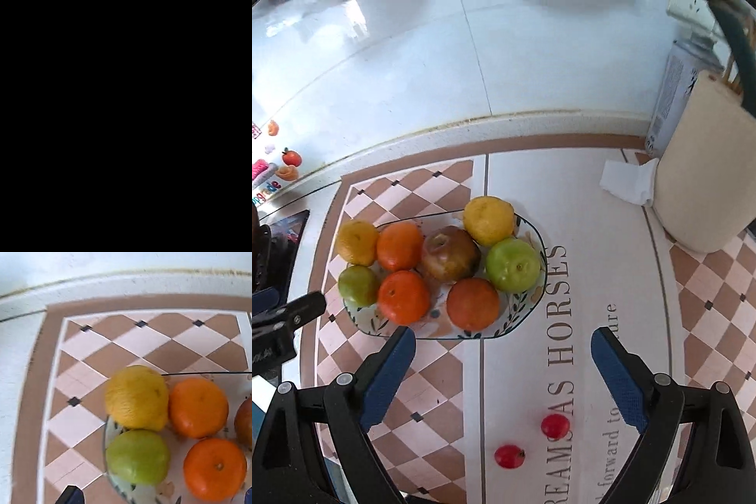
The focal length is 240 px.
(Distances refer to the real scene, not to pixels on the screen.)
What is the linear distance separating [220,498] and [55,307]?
37.7cm

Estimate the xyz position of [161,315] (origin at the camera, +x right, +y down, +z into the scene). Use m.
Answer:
(0.051, -0.095, 0.354)

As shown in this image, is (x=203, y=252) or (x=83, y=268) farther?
(x=83, y=268)

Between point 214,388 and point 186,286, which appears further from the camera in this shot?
point 186,286

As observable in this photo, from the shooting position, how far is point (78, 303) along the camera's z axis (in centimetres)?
39.0

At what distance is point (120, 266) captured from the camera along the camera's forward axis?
0.343m

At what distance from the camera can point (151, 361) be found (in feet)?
1.041

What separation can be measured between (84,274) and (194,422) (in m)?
0.284

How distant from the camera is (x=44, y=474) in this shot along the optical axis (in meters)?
0.267

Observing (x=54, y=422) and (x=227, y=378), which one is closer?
(x=227, y=378)

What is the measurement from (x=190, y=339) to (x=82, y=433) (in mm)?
191

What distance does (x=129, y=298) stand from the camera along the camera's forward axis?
0.378 meters

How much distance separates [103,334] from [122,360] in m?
0.058

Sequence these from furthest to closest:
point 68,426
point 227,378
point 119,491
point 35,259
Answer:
point 35,259 → point 68,426 → point 227,378 → point 119,491

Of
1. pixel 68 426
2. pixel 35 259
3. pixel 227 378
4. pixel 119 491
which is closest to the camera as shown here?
pixel 119 491

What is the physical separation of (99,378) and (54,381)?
6.6 centimetres

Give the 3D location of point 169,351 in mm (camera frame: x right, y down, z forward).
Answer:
(57, -37, 321)

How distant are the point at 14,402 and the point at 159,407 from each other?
22.0 centimetres

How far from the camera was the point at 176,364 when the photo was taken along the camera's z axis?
310mm

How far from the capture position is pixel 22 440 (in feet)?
0.961

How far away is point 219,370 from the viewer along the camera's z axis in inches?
11.70

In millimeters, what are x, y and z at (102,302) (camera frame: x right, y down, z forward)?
(-42, -125, 384)

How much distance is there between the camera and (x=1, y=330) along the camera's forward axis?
0.403m
